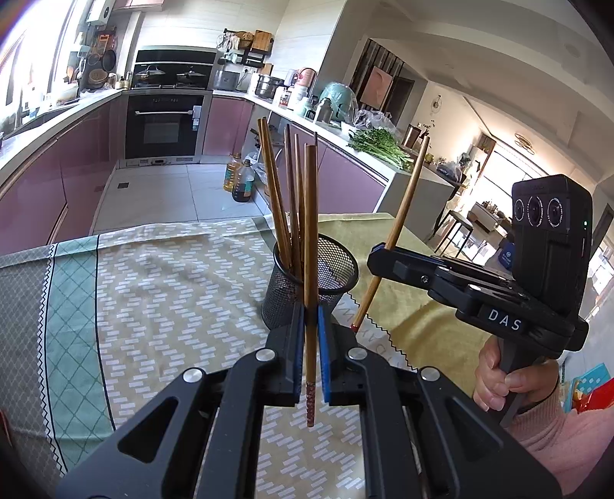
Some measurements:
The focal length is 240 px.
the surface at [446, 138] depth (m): 4.5
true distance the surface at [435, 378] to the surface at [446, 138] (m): 6.2
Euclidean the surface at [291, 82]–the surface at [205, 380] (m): 2.1
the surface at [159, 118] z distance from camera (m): 1.6
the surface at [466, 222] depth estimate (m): 2.1
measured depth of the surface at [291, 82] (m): 1.6
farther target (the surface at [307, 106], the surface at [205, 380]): surface at [307, 106]
